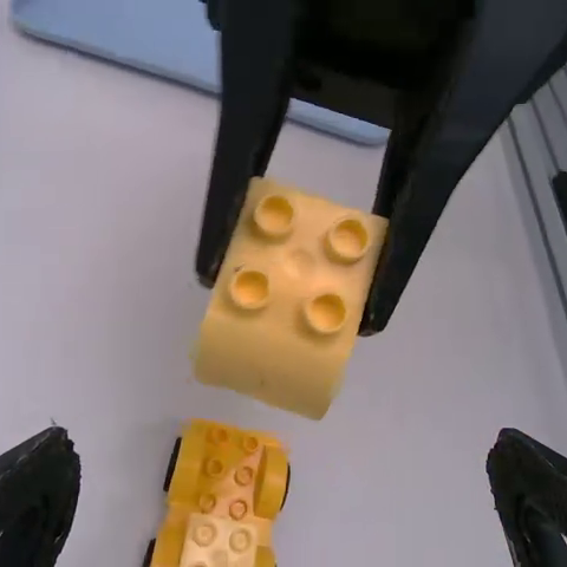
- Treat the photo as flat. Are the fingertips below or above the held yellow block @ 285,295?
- below
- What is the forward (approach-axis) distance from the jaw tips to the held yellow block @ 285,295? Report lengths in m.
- 0.014 m
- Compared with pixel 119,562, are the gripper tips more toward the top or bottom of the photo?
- top
